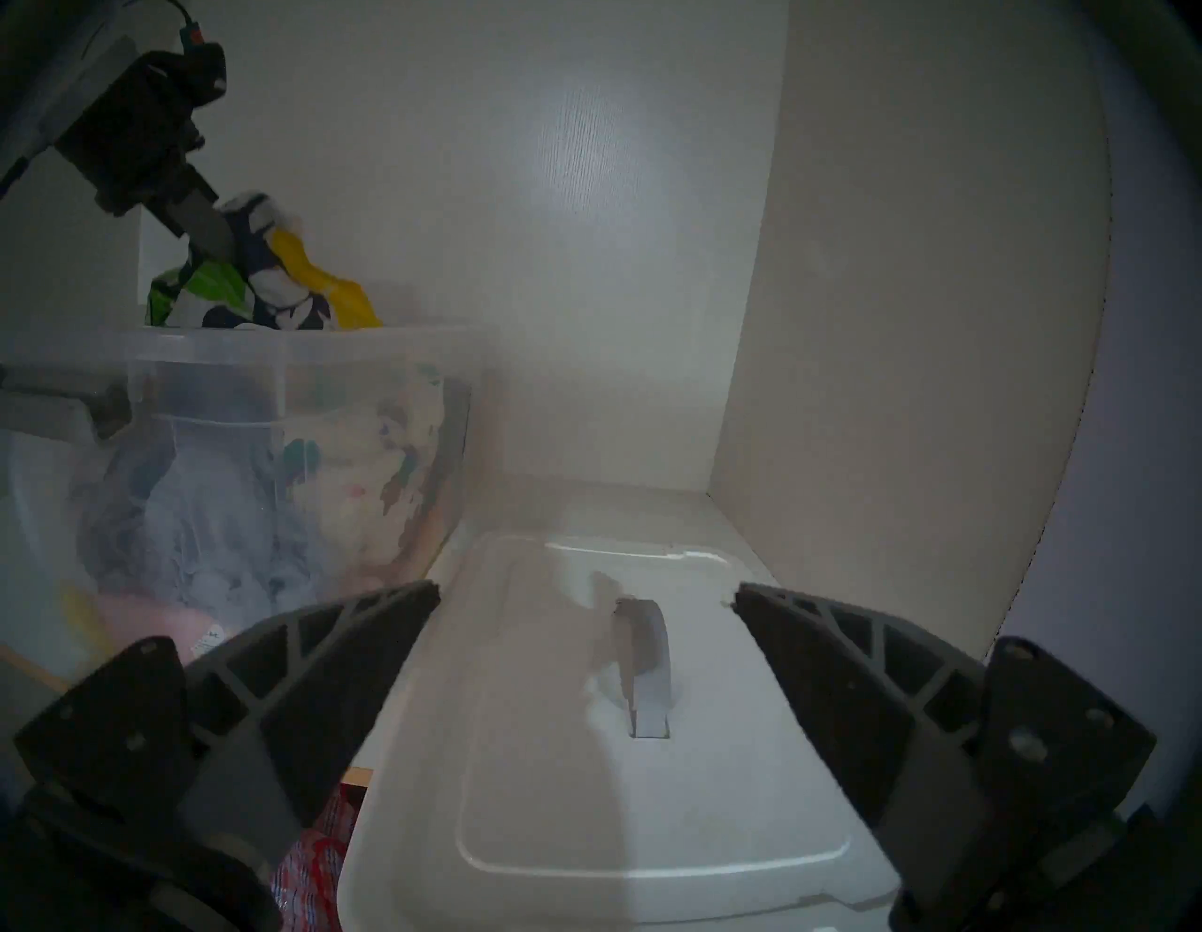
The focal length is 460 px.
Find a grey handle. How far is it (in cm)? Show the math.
Location: (649, 635)
Endpoints: (637, 599), (657, 738)
Apparent span = sqrt((657 - 637)^2 + (738 - 599)^2) = 140 px
Actual span: about 9.5 cm
Distance from the camera = focal length * actual span / apparent span = 460 * 9.5 / 140 = 31.2 cm
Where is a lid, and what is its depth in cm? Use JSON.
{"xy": [519, 803], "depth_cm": 21.6}
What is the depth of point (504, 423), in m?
0.706
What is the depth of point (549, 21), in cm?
52.8
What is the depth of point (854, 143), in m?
0.410
